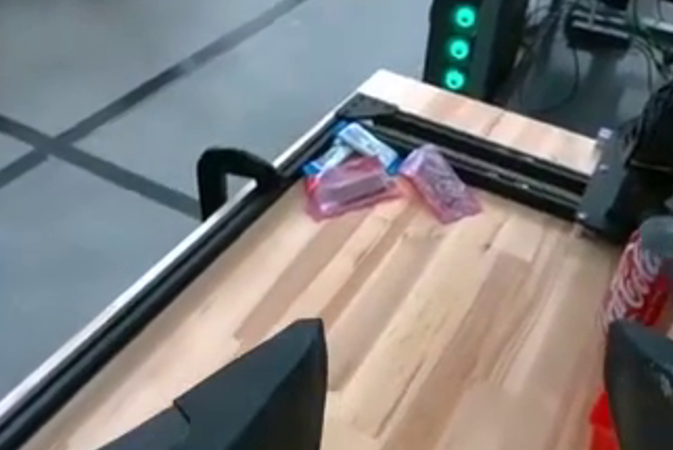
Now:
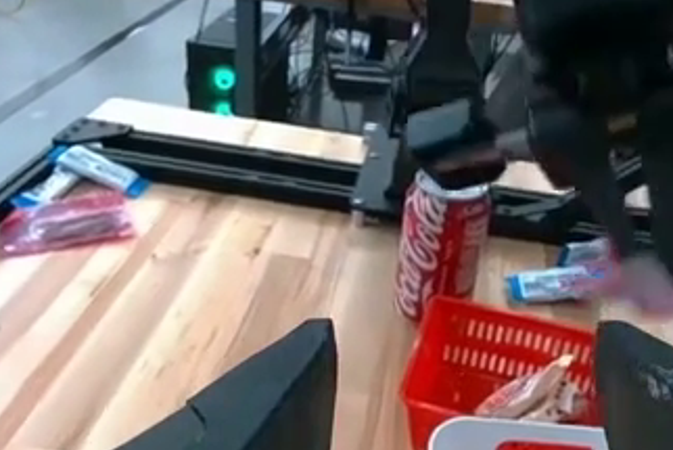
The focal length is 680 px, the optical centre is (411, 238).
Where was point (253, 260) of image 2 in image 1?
[483, 255]
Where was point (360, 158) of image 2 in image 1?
[590, 168]
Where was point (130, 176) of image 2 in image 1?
[392, 156]
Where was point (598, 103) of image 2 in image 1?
moved
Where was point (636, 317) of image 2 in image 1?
out of view
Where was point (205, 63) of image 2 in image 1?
[451, 0]
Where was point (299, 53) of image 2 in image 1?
out of view
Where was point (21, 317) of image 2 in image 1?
[306, 273]
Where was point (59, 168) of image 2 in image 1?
[339, 141]
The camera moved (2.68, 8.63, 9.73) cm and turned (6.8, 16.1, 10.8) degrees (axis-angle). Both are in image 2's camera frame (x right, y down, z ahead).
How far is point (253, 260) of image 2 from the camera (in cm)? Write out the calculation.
In image 1: (483, 255)
Lens distortion: small
Corrected for the turn = (483, 255) rotated by (-6.8, -16.1, -10.8) degrees = (301, 341)
Parallax in y = 341 − 260 = 81 px
Pixels from centre = 341 − 238 = 103 px
Depth = (focal length × move down − pixels from centre × move ahead) / parallax = (680 × 8.63 − 103 × 9.73) / 81 = (5868.4 − 1002.19) / 81 = 4866.21 / 81 = 60.1 cm
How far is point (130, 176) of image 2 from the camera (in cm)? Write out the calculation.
In image 1: (392, 156)
Lens distortion: small
Corrected for the turn = (392, 156) rotated by (-6.8, -16.1, -10.8) degrees = (187, 259)
Parallax in y = 259 − 176 = 83 px
Pixels from centre = 259 − 238 = 21 px
Depth = (focal length × move down − pixels from centre × move ahead) / parallax = (680 × 8.63 − 21 × 9.73) / 83 = (5868.4 − 204.33) / 83 = 5664.07 / 83 = 68.2 cm
